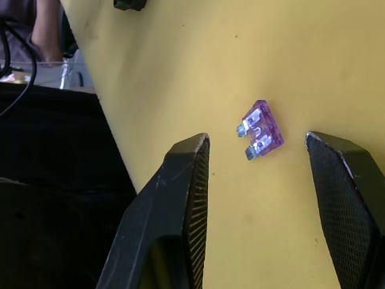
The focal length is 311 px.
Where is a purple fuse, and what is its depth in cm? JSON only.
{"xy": [260, 132], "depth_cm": 11.3}
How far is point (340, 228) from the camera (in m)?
0.073
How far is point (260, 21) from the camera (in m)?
0.124
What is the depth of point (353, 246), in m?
0.066
